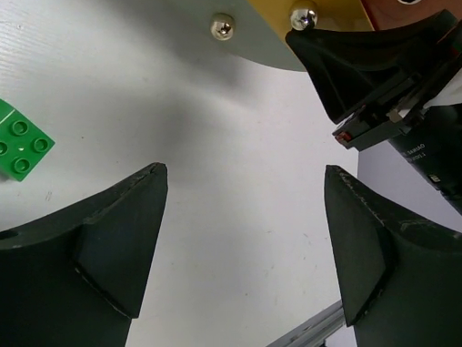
If sunlight bounced off a mirror at the shiny knob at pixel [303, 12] and landed on the green Lego brick at pixel [7, 141], which way in the frame would the reflected light travel, right or left?
Left
Is it wrong to say the shiny knob isn't to the left of the green Lego brick at pixel [7, 141]?
No
If you slide a card upward over the picture from the bottom, which of the green Lego brick at pixel [7, 141] or the shiny knob disappears later?
The shiny knob
